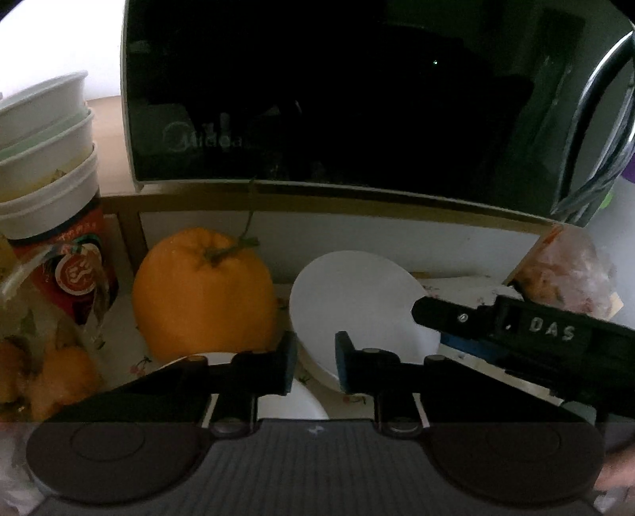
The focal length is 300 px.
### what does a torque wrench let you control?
It lets you tighten a fastener to a set torque.

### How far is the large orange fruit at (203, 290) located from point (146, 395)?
97 mm

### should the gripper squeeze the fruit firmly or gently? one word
Gently

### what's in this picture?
A gripper faces a shelf area with a large orange fruit, round white dishware, stacked cups and plastic bags, with a dark microwave above.

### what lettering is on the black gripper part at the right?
White letters reading "DAS"

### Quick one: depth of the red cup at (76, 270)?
136 mm

